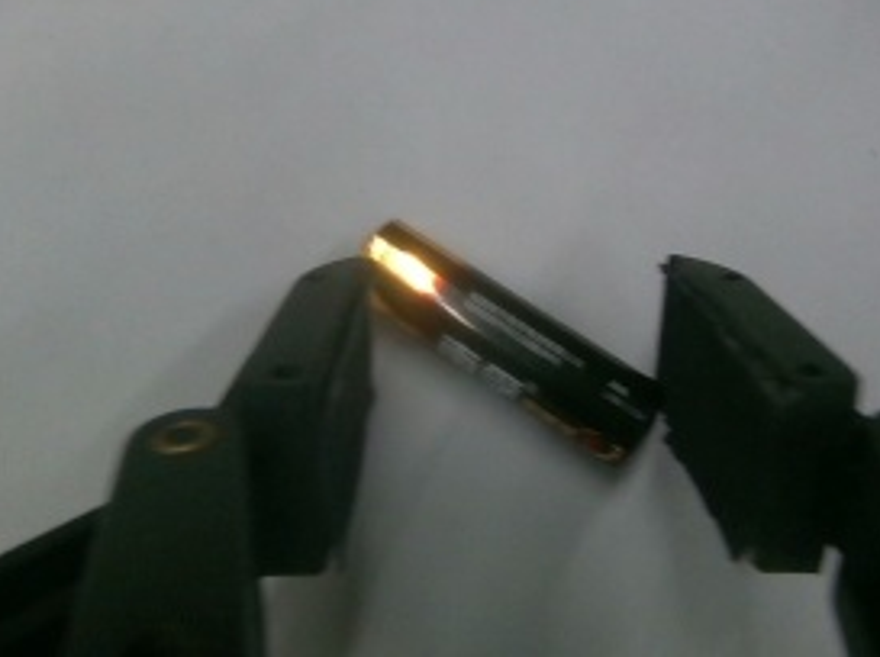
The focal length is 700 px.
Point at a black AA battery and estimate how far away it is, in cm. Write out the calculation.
Position in the image: (514, 362)
Endpoints: (364, 256), (643, 430)
Span in pixels = √((643 - 364)² + (430 - 256)²) = 329 px
Real span ≈ 4.7 cm
Depth = focal length × real span / span in pixels = 700 × 4.7 / 329 = 10.0 cm
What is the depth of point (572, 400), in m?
0.103
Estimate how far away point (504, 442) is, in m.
0.110
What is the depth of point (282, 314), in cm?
8.2
